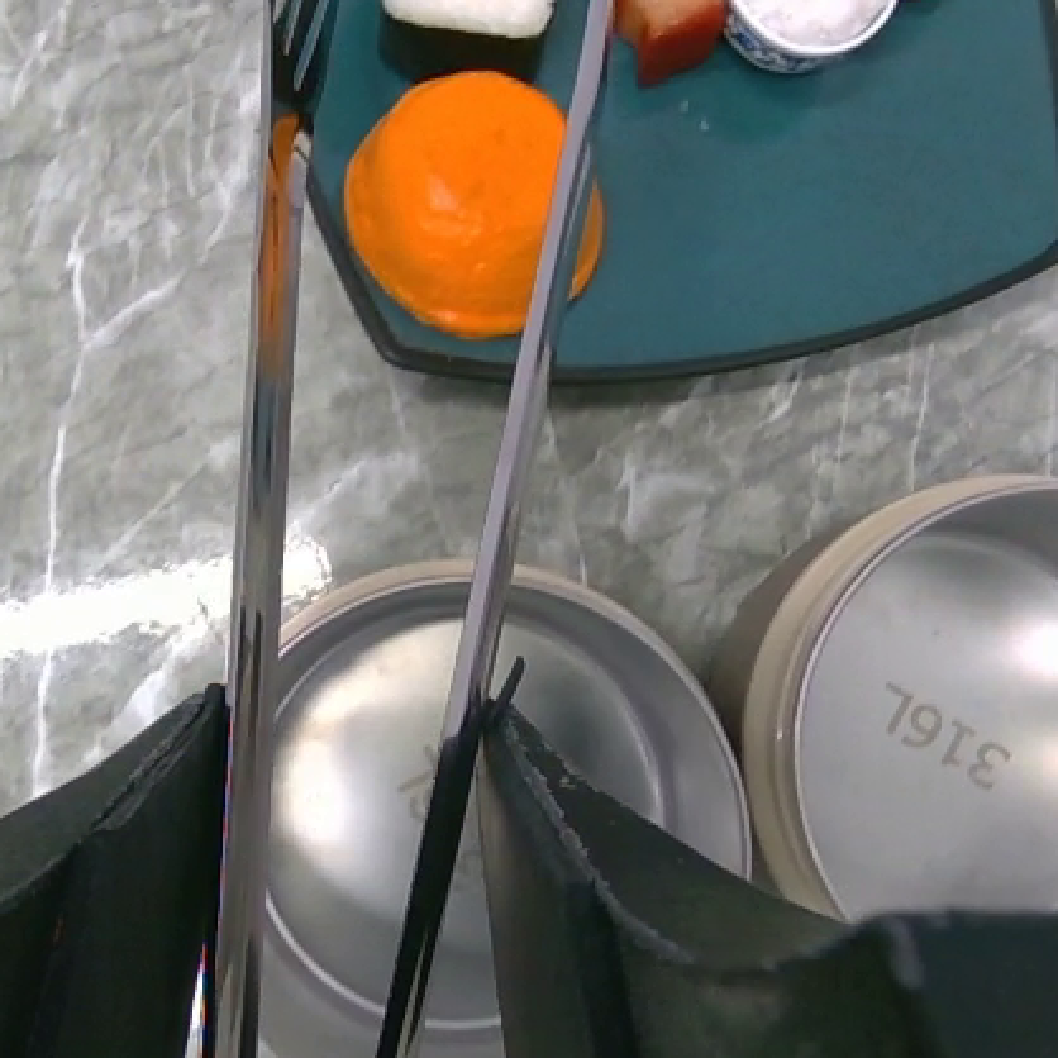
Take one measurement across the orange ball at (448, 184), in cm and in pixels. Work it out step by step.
True size: about 5.5 cm
Edge pixels: (420, 319), (473, 72)
Size in the image = sqrt((473 - 420)^2 + (319 - 72)^2) = 253 px
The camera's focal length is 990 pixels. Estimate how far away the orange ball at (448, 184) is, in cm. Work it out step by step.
Distance = focal length * true size / size in the image = 990 * 5.5 / 253 = 21.5 cm
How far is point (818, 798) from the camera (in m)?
0.24
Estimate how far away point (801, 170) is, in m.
0.24
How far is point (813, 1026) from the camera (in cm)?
3.9
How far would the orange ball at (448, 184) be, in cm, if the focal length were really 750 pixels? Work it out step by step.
Distance = focal length * true size / size in the image = 750 * 5.5 / 253 = 16.3 cm
